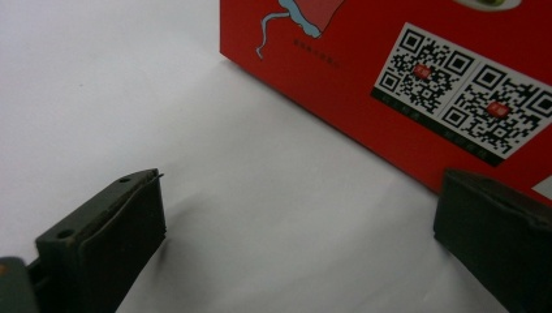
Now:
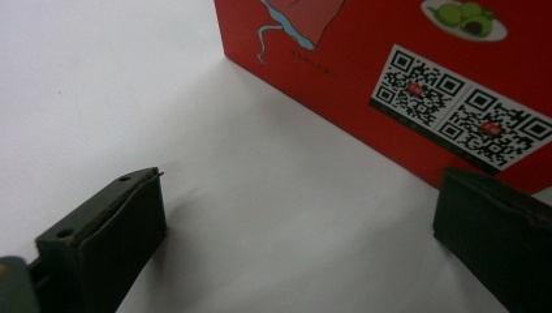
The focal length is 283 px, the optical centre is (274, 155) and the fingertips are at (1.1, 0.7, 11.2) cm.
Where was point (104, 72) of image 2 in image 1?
[122, 65]
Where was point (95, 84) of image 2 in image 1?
[113, 76]
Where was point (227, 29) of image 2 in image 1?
[227, 22]
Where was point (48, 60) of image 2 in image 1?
[68, 55]
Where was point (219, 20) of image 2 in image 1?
[221, 12]
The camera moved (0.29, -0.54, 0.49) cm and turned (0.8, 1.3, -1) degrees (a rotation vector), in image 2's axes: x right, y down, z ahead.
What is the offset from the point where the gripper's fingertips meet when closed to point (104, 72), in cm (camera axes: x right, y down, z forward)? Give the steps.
Same point in image 1: (122, 65)
Lens distortion: small
With the camera's turn undone = (122, 65) rotated by (-0.8, -1.3, 1) degrees = (116, 66)
Disparity in x = 116 - 104 = 12 px
Pixels from centre = 116 - 274 = -158 px
Depth = (focal length * move right - pixels from centre * move ahead) / disparity = (283 * 0.29 - (-158) * 0.49) / 12 = (82.07 - (-77.42)) / 12 = 159.49 / 12 = 13.3 cm
Right of the camera = (x - centre x) * depth / focal length = (104 - 274) * 13.3 / 283 = -8.0 cm
Down from the camera = (y - centre y) * depth / focal length = (72 - 155) * 13.3 / 283 = -3.9 cm
Offset = (right, down, depth) - fingertips = (-8.0, -3.9, 13.3) - (1.1, 0.7, 11.2) = (-9.1, -4.6, 2.1) cm
Would the fingertips close on that exact spot? no
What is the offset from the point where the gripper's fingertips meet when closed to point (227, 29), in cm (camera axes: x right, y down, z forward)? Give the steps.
Same point in image 1: (227, 22)
Lens distortion: small
With the camera's turn undone = (227, 22) rotated by (-0.8, -1.3, 1) degrees = (223, 25)
Disparity in x = 223 - 227 = -4 px, too small to triangulate
Depth ≈ 10.8 cm
Right of the camera = (x - centre x) * depth / focal length = (227 - 274) * 10.8 / 283 = -1.8 cm
Down from the camera = (y - centre y) * depth / focal length = (29 - 155) * 10.8 / 283 = -4.8 cm
Offset = (right, down, depth) - fingertips = (-1.8, -4.8, 10.8) - (1.1, 0.7, 11.2) = (-2.9, -5.5, -0.4) cm
Would the fingertips close on that exact spot? no
